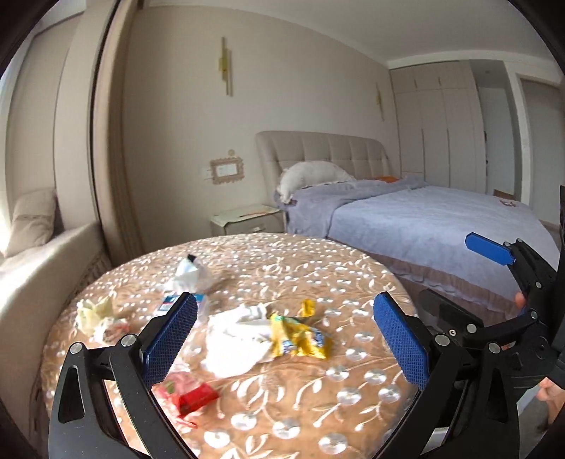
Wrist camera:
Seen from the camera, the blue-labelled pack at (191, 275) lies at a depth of 0.3 meters.
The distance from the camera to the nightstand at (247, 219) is 1.4 meters.
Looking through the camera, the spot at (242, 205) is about 1.8 meters away.
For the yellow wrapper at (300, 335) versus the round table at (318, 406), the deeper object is the yellow wrapper.
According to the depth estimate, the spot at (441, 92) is 2.0 meters from the camera.
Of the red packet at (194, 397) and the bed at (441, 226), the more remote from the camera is the bed.
